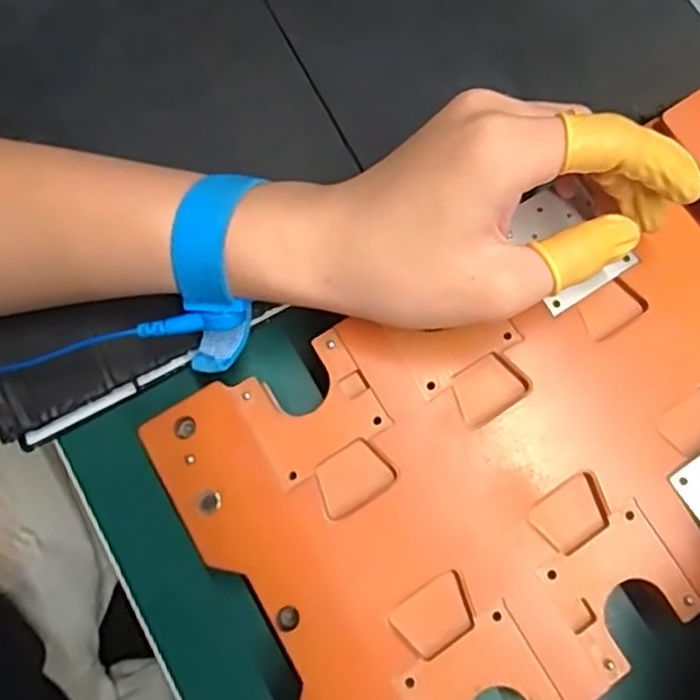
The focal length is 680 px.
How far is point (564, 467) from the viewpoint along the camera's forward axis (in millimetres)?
254

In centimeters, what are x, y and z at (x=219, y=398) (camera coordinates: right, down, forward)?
(-4.7, 1.7, 26.9)

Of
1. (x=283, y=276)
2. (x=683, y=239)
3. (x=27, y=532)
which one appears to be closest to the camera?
(x=283, y=276)

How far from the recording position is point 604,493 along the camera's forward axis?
0.25 metres

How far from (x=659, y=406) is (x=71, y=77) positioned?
295 mm

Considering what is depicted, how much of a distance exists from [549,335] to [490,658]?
116mm

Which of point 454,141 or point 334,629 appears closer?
point 454,141

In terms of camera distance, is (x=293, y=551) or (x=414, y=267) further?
(x=293, y=551)

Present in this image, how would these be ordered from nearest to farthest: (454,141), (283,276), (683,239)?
(454,141) → (283,276) → (683,239)

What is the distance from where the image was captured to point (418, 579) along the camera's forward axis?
25.3 centimetres

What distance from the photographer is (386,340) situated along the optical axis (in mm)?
270

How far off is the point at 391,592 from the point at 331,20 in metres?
0.26

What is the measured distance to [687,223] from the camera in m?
0.26

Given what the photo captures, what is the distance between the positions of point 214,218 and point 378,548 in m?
0.13

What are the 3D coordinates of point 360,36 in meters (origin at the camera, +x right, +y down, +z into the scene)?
(0.005, -0.153, 0.321)

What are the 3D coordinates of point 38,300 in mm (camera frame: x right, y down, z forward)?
(-116, -20, 279)

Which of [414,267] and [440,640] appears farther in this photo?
[440,640]

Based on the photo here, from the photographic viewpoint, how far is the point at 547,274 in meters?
0.22

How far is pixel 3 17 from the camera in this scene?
325 millimetres

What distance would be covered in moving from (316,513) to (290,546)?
0.01 metres

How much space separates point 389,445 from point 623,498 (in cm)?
8.9

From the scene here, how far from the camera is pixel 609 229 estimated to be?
0.22m

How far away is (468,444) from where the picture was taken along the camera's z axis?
0.26 m
